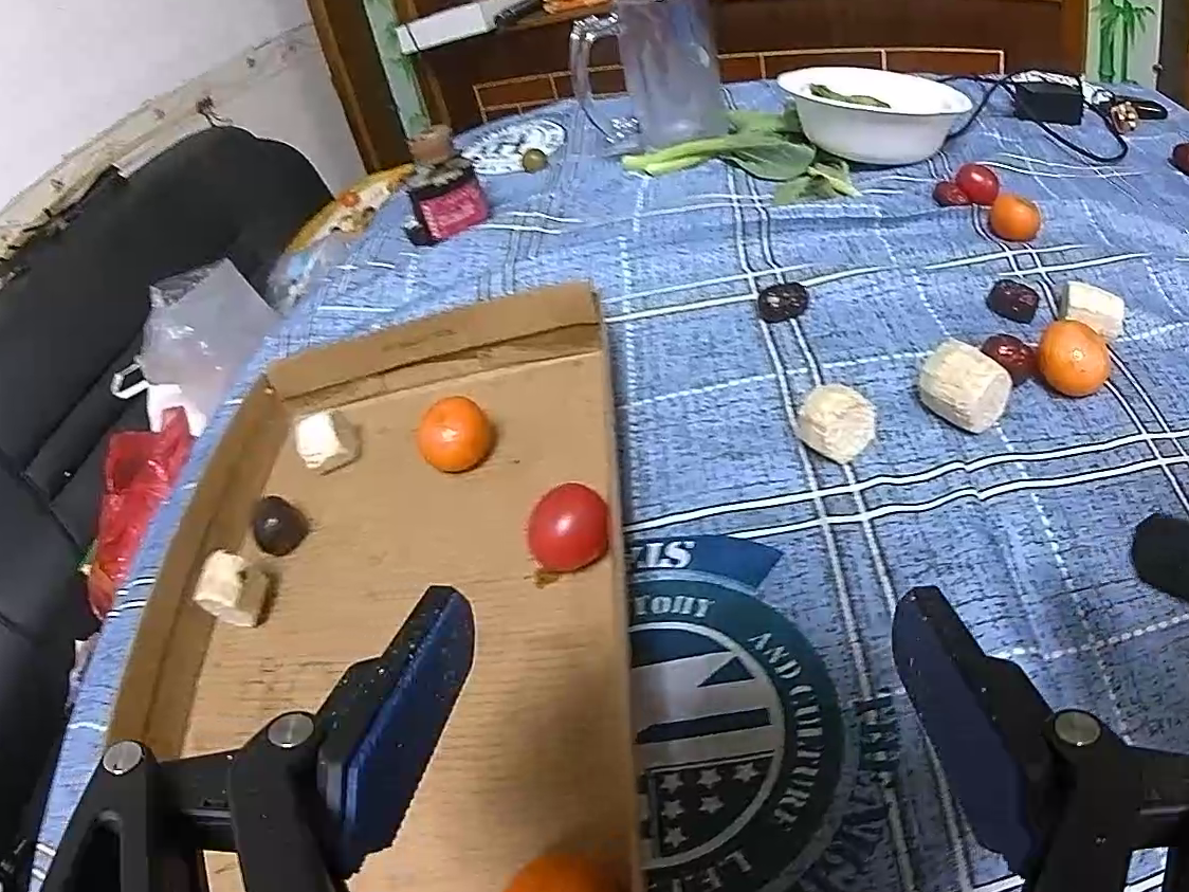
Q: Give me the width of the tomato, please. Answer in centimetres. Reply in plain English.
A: 3.1 cm, roughly.
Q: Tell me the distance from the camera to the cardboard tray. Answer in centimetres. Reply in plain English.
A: Depth: 18.9 cm.
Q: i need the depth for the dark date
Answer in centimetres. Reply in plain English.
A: Maybe 24.7 cm.
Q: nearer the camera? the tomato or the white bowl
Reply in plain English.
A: That would be the tomato.
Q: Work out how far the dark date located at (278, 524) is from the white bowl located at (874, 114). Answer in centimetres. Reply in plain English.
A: About 43.4 cm, straight-line.
